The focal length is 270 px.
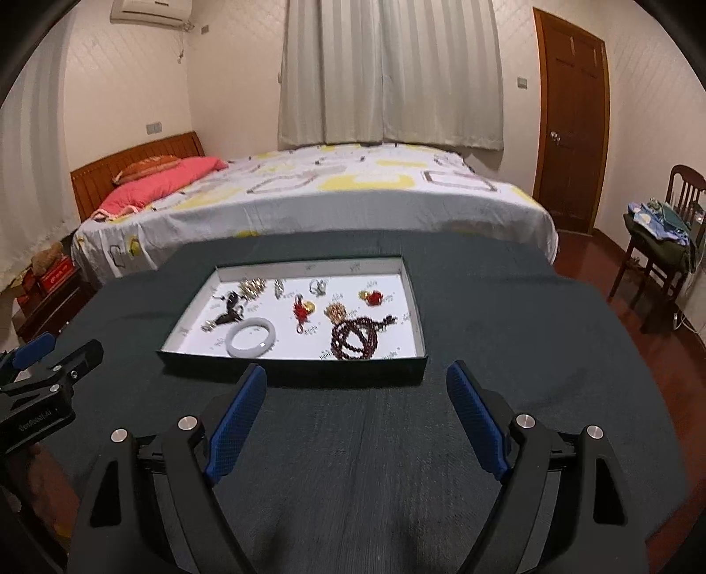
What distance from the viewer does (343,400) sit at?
0.852 ft

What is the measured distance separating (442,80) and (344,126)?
2.607ft

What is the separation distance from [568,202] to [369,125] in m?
1.865

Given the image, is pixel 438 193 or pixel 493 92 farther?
pixel 493 92

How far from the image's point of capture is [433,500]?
16.8cm

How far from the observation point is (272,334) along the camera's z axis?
0.330 metres

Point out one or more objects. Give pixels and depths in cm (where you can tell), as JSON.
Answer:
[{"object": "white bangle", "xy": [250, 338]}, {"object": "red knot charm", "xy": [301, 309], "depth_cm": 36.8}, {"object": "tray", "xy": [291, 364], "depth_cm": 26.1}, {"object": "dark red bead necklace", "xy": [355, 340]}]

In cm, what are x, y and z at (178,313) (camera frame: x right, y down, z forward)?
(-30.4, 2.9, 38.7)

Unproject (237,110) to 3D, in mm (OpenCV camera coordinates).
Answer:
(-982, -1528, 1680)

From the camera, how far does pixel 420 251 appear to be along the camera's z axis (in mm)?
527

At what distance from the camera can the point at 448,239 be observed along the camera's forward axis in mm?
578

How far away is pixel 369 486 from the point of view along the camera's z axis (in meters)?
0.185

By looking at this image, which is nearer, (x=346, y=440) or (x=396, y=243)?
(x=346, y=440)

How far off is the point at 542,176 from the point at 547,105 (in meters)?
0.638

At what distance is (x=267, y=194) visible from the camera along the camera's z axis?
70.4 cm

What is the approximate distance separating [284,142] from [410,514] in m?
2.211

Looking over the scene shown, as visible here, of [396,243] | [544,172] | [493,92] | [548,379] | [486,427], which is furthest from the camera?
[544,172]

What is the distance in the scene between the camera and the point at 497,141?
62.28 inches
